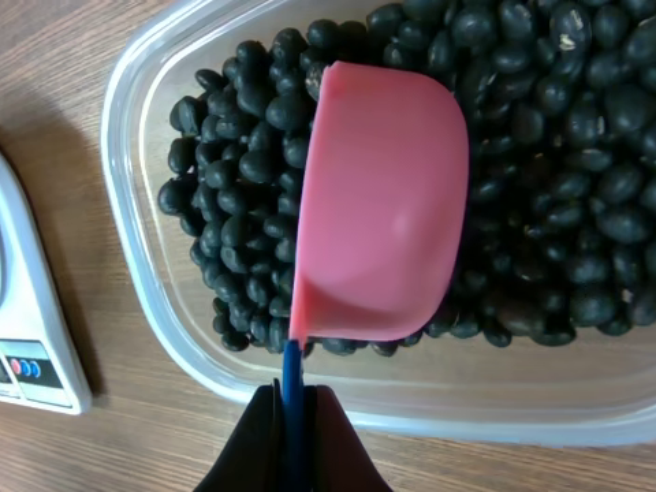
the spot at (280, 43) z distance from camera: 11.4 centimetres
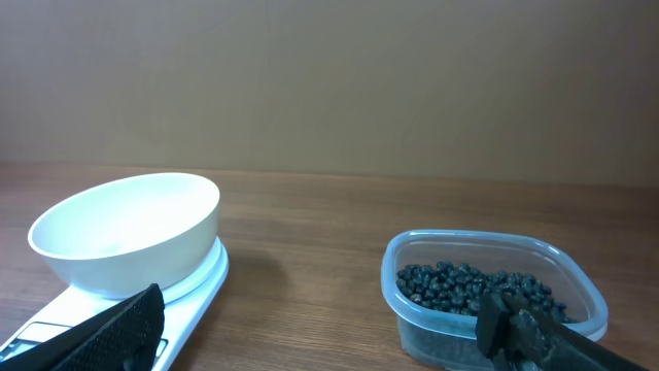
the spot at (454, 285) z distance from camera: 28.8 centimetres
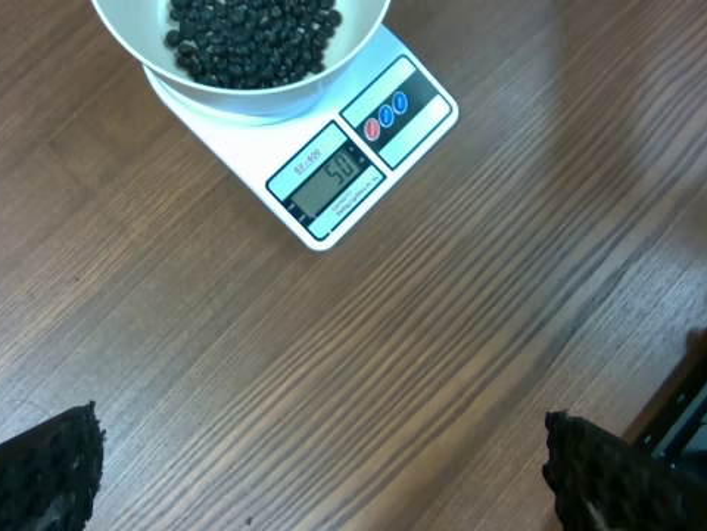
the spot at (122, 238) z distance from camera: 32.4 centimetres
